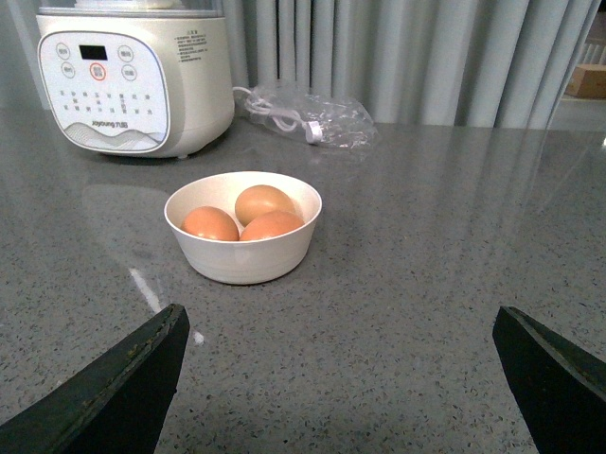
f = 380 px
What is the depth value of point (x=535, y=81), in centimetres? It's about 63.2 cm away.
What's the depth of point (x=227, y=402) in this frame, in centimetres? 19.7 cm from the camera.
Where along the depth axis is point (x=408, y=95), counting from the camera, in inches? Roughly 27.1 in from the viewpoint.
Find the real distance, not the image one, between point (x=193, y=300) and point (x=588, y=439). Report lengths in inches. It's about 9.2 in.
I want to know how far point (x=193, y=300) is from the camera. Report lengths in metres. The camera is 0.264 m from point (x=193, y=300).
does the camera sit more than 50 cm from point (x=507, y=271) No
